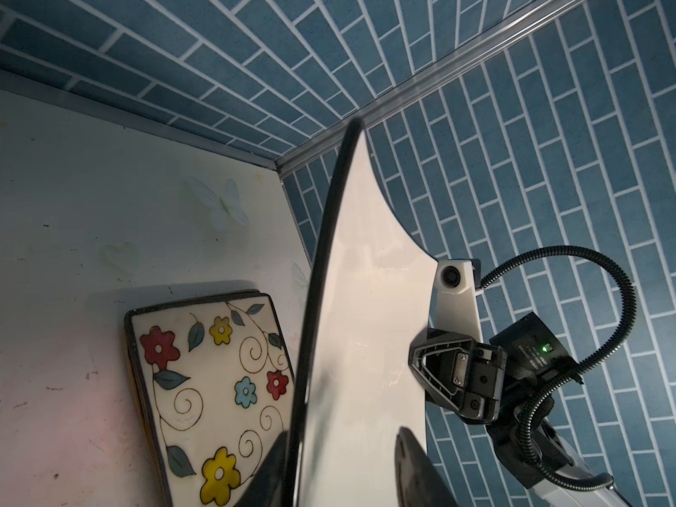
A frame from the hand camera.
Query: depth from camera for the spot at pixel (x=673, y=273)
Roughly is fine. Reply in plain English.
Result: 0.48 m or so.
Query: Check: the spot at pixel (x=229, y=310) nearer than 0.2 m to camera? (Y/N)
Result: N
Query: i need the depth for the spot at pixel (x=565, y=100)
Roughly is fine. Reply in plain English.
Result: Its depth is about 0.52 m.
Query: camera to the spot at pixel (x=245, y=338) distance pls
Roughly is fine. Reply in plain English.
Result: Looks like 0.41 m.
